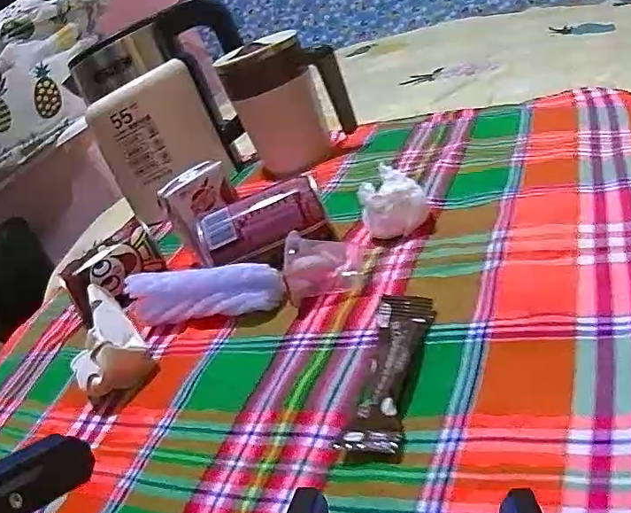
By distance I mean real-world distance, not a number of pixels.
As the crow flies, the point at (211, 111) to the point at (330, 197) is 234 mm.
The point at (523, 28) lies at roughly 1199 mm from the camera.
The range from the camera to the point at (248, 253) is 365 mm.
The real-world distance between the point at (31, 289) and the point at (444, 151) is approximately 1062 mm.
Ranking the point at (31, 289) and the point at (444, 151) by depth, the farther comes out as the point at (31, 289).
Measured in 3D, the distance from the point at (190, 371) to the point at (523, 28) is 1233 mm.
